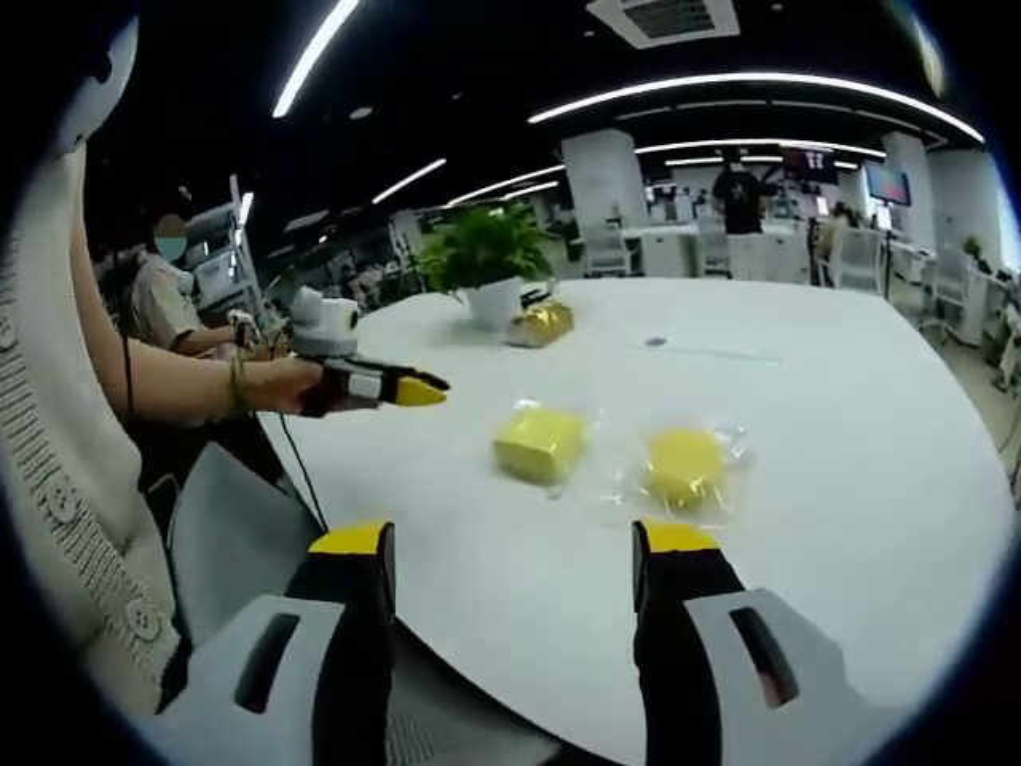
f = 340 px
A gripper closing on the big yellow silicone block at <540, 442> needs an opening of about 3.6 in.
From the camera's viewpoint, the farther of the potted plant at <480, 254> and the big yellow silicone block at <540, 442> is the potted plant.
